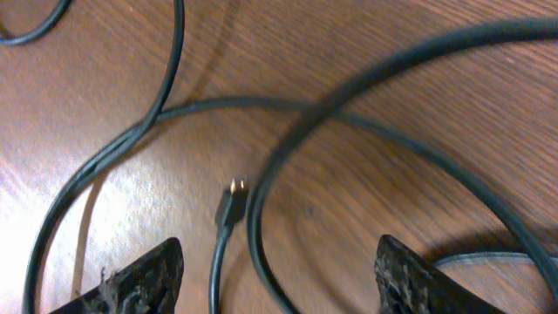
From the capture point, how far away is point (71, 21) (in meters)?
0.22

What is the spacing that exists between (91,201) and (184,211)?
0.08 metres

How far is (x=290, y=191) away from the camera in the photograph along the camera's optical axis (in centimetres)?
15.2

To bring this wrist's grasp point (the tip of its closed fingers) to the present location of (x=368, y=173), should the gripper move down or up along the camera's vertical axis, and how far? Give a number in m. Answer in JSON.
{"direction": "up", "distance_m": 0.026}

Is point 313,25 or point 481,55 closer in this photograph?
point 481,55

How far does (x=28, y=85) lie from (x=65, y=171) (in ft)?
0.29

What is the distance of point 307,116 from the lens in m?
0.15

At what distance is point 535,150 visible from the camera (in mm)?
119

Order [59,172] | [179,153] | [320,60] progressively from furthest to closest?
[59,172], [179,153], [320,60]

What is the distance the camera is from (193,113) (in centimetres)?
17.7

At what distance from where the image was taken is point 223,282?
0.523ft

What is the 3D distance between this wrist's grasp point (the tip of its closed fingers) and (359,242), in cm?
6.0

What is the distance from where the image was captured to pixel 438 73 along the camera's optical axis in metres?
0.13

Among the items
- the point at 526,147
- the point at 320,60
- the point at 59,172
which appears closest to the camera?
the point at 526,147

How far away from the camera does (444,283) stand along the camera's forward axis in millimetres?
64

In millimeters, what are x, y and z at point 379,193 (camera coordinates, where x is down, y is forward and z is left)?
(18, 138, -50)

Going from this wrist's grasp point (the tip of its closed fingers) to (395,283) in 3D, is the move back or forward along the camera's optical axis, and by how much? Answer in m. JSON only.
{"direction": "back", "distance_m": 0.020}

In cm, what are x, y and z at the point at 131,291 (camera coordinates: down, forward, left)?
(3.1, 6.3, 3.3)

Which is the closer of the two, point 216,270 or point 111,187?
point 216,270

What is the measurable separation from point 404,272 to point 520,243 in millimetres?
83

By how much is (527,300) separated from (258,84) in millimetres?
159

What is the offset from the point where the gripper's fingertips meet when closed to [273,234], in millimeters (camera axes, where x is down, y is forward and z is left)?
(7, 58, 2)

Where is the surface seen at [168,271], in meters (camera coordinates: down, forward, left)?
(0.034, 0.081, 0.031)

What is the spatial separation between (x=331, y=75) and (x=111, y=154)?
6.15 inches

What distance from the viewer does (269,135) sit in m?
0.16

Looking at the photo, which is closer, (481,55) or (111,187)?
(481,55)

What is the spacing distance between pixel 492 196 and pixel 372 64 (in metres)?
0.08
